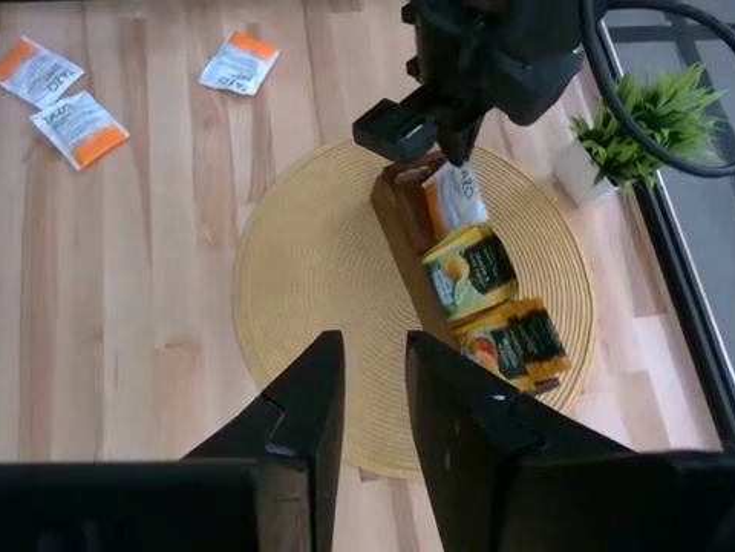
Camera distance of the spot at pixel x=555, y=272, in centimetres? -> 54.0
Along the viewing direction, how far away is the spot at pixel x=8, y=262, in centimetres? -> 45.7
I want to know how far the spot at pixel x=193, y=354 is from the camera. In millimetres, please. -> 458
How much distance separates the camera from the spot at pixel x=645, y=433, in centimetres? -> 50.2
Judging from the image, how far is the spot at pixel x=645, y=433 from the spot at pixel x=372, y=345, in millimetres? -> 280
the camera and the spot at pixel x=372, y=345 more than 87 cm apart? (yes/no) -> No
